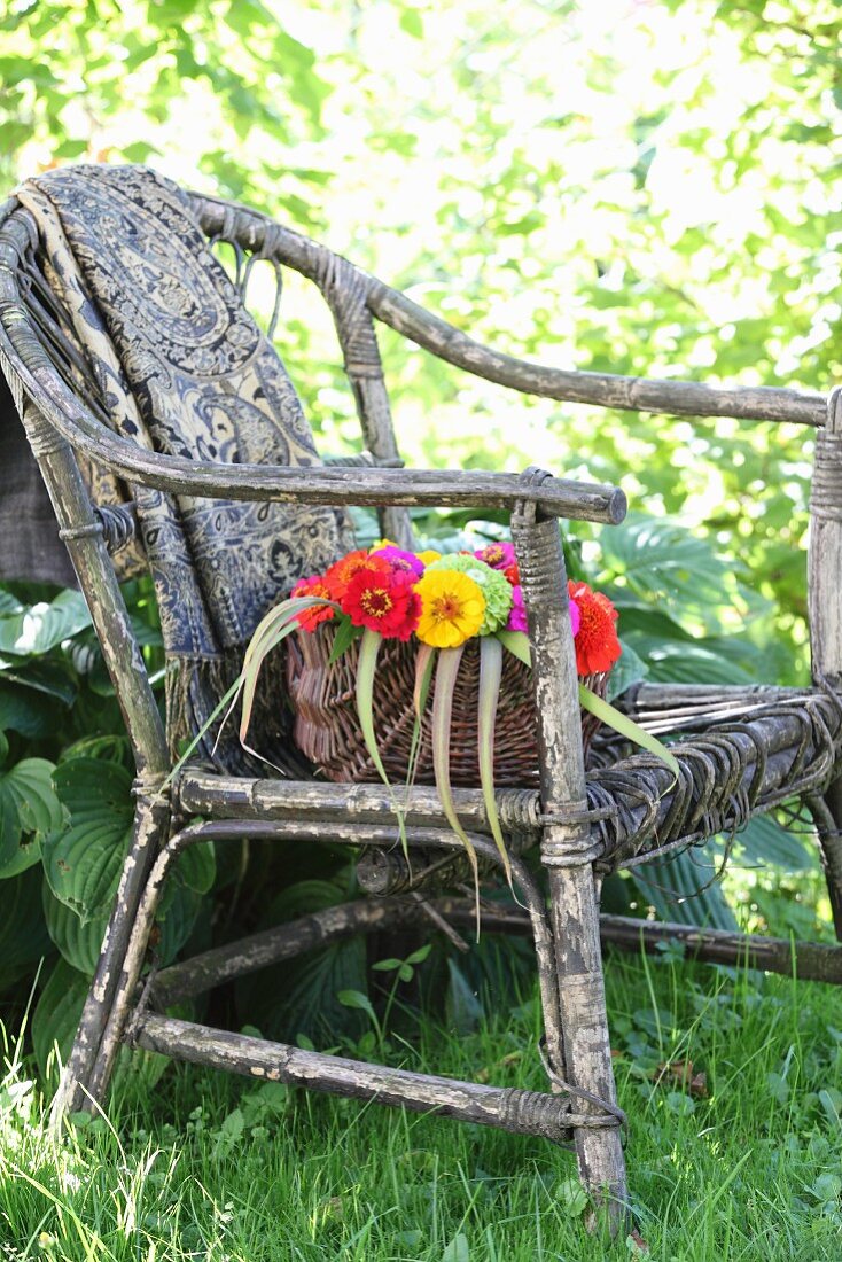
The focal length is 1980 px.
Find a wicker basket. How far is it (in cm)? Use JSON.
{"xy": [398, 715], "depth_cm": 164.4}
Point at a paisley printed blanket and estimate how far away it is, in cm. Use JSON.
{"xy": [184, 407], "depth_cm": 188.6}
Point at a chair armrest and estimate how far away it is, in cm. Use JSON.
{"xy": [485, 356], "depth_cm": 208.5}
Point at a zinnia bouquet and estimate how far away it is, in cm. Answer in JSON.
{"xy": [435, 651], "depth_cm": 160.3}
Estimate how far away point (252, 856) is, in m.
2.216
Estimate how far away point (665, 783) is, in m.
1.630
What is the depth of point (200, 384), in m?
1.925
